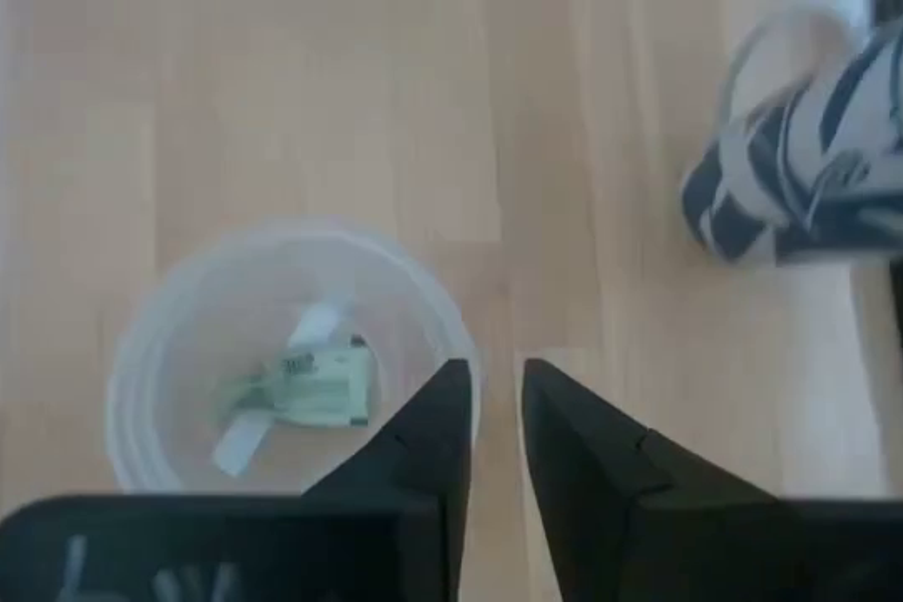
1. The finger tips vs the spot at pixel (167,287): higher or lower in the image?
Lower.
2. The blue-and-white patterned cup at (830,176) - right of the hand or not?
Yes.
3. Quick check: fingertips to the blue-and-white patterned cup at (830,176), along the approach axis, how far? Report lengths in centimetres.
9.9 centimetres.
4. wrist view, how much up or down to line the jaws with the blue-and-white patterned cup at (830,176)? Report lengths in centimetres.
Up 3.0 centimetres.
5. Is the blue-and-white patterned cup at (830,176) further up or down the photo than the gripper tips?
Up.
